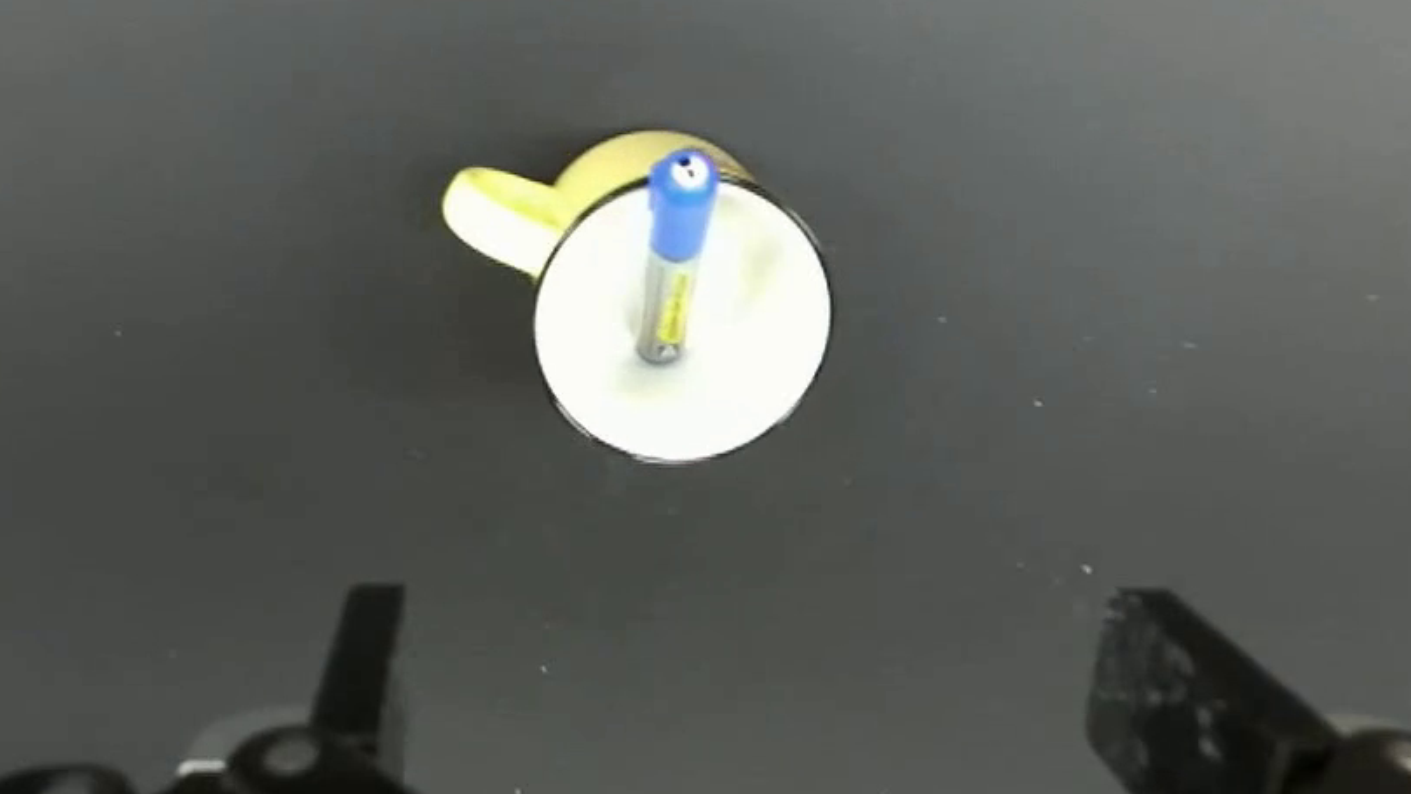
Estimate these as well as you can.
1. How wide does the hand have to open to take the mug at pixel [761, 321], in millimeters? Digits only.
85
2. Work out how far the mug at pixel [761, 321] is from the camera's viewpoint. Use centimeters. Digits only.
40.3
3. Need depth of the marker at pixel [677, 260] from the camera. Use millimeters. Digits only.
389
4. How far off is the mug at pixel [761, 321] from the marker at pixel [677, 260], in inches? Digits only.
1.4
